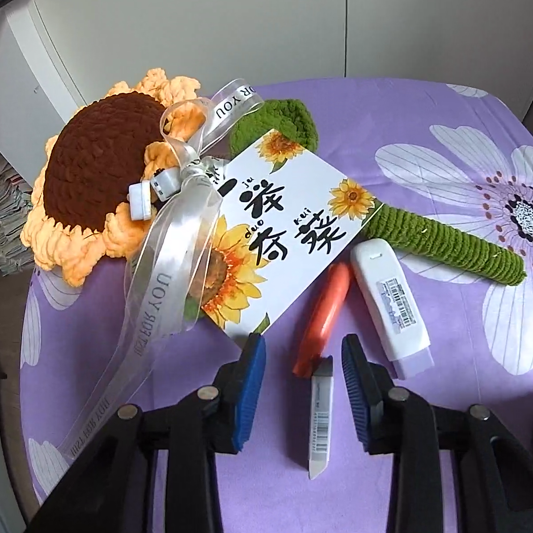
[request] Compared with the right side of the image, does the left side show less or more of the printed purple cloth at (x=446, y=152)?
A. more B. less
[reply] B
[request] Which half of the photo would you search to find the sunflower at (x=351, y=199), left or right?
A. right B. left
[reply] A
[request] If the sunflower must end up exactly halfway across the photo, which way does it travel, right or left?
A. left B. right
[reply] A
